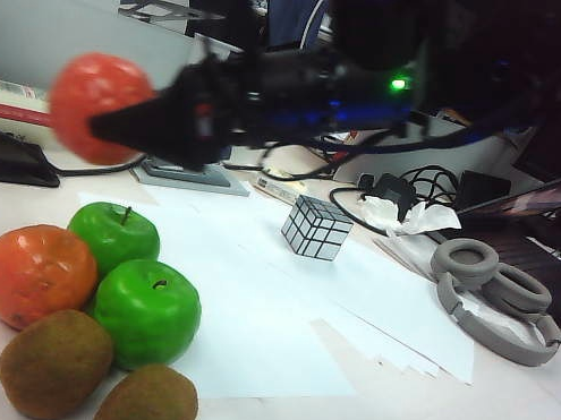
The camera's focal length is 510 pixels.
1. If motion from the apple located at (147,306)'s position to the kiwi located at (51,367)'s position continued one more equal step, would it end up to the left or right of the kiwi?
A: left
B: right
A
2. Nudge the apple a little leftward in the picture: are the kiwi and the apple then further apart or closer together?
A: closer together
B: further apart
A
